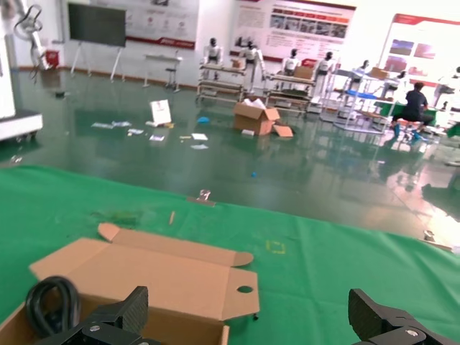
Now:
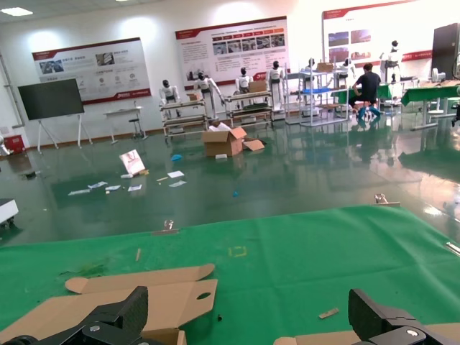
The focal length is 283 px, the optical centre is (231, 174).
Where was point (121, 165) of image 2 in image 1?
[148, 111]
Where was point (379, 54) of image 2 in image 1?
[438, 77]
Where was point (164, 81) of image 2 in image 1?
[212, 39]
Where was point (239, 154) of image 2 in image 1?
[266, 135]
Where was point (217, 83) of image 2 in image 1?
[263, 56]
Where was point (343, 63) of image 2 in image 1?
[397, 74]
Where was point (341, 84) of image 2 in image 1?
[388, 95]
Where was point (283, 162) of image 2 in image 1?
[304, 156]
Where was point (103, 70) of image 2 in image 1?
[154, 10]
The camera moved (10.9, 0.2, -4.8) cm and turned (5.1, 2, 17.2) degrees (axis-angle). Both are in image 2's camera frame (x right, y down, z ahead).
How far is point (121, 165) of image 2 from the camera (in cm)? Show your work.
Match in image 1: (148, 111)
Lens distortion: small
Without the rotation = (148, 111) rotated by (-5.1, -2, -17.2) degrees = (127, 165)
Parallax in x = 127 - 121 = 6 px, too small to triangulate
Estimated depth ≈ 481.6 cm
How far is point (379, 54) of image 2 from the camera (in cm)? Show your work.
Match in image 1: (438, 77)
Lens distortion: small
Without the rotation = (438, 77) rotated by (-5.1, -2, -17.2) degrees = (385, 54)
Parallax in x = 385 - 379 = 6 px, too small to triangulate
Estimated depth ≈ 649.2 cm
